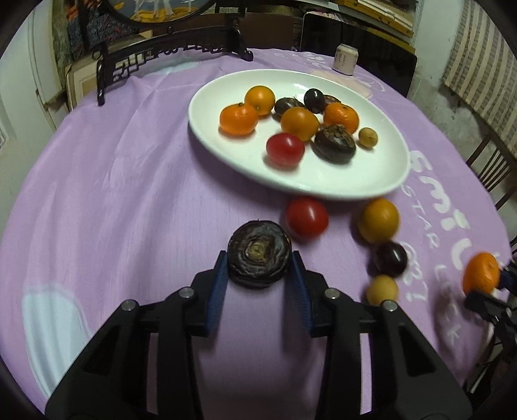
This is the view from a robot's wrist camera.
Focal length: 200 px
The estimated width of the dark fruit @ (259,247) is 36 mm.
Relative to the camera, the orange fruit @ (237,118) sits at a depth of 172 mm.
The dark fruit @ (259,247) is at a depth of 111 mm.
